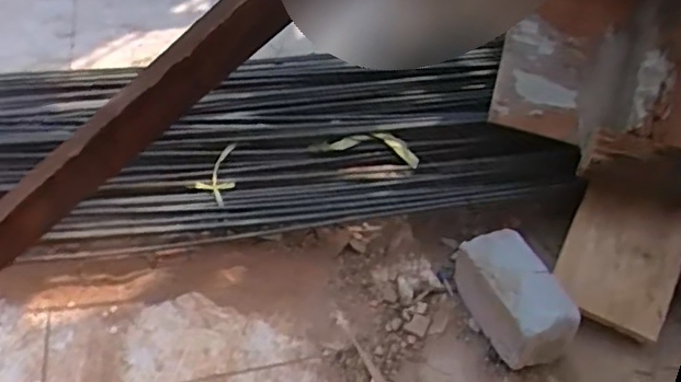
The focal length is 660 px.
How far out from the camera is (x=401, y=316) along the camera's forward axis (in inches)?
40.75

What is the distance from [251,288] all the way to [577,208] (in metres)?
0.562

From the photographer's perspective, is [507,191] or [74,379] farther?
[507,191]

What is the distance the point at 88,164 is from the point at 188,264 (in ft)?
1.897

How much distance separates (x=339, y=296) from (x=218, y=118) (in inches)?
17.17

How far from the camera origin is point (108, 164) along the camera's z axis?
0.542m

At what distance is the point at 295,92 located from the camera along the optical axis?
4.422 ft

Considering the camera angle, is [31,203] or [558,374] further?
[558,374]

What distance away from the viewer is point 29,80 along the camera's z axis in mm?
1405

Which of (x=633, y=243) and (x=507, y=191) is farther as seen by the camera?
(x=507, y=191)

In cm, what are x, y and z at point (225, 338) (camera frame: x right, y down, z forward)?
(-17.8, 22.9, 102.4)

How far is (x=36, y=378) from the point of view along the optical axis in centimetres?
96.1

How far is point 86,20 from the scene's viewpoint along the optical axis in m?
1.680

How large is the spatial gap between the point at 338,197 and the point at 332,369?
0.326 m

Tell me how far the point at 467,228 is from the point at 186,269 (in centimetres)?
48.9

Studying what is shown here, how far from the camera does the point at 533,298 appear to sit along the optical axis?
94.4cm

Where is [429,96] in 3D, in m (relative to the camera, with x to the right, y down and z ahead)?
(0.179, -0.190, 1.336)

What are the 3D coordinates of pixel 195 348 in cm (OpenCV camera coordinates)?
(-22.0, 24.0, 100.8)

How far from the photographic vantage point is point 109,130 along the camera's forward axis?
21.75 inches

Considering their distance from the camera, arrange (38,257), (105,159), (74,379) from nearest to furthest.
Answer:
(105,159) < (74,379) < (38,257)

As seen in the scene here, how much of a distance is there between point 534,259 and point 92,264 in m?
0.708

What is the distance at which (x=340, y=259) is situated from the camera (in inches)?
44.88

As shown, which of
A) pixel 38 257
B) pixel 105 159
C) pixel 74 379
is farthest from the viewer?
pixel 38 257
